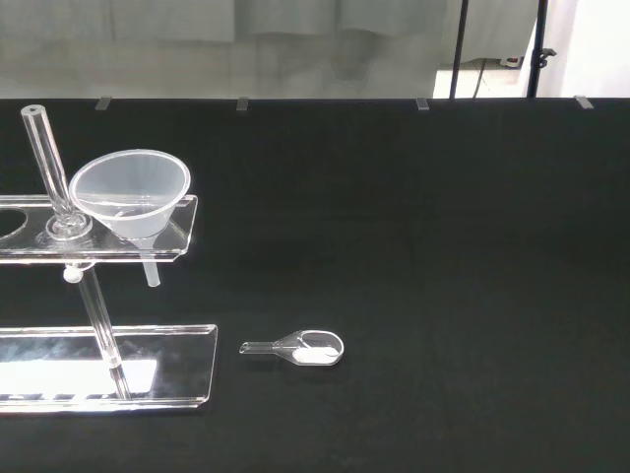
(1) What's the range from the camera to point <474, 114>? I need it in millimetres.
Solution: 1011 mm
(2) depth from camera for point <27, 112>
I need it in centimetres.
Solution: 42.7 cm
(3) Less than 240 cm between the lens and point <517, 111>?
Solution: yes
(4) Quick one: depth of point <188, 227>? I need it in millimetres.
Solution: 487 mm
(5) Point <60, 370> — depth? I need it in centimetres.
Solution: 60.0 cm
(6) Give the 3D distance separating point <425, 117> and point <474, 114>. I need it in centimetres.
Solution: 8.4 cm
